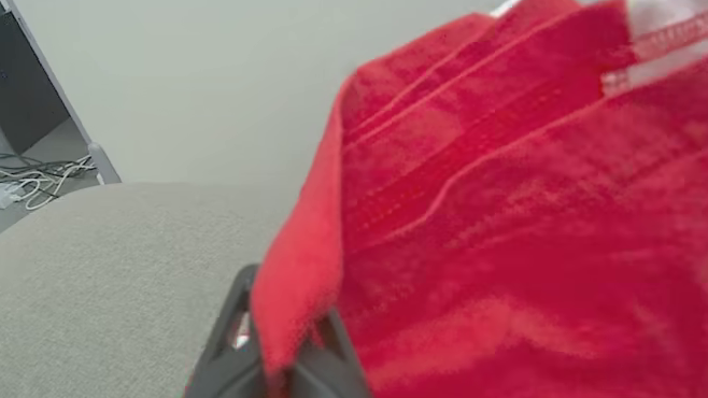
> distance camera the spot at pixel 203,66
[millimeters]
758 millimeters
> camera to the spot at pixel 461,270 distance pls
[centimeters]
14.2 centimeters
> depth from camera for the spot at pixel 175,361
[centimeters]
26.7 centimeters
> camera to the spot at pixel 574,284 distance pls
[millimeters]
144 millimeters
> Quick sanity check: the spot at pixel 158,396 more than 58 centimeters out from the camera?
nope
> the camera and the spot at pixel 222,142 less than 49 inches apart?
yep
